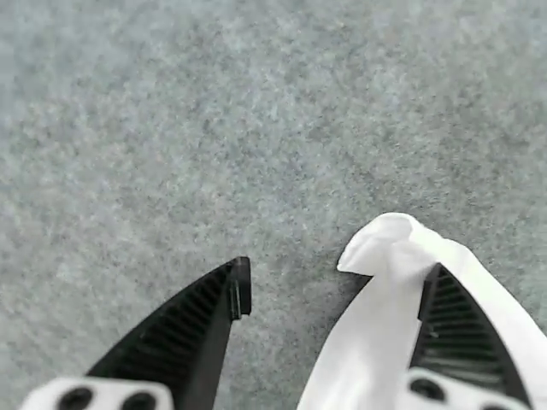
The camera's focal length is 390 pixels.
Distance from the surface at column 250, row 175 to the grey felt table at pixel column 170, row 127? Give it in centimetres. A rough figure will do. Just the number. 3
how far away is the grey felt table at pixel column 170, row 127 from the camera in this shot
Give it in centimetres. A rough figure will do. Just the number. 14
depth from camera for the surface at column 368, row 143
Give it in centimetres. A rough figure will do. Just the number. 14
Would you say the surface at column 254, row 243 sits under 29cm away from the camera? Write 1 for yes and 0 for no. 1
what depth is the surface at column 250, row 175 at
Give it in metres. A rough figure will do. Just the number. 0.15
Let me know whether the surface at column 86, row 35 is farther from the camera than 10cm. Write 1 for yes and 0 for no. 1
